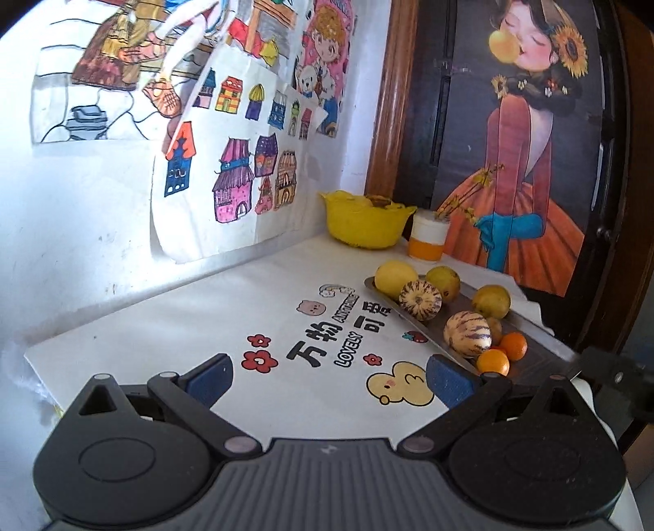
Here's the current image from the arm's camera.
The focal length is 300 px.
In terms of depth, which comes first from the camera: the orange-white cup at (430, 233) or the metal tray at (548, 356)? The metal tray
Work out how far the lemon at (393, 275) is from the camera's viewpoint. 390 millimeters
How long does the yellow bowl at (359, 224) measure from end to end? 163 millimeters
The yellow bowl at (359, 224) width? 100 millimeters
What's the depth of the yellow bowl at (359, 224) in this frame? 592 millimeters
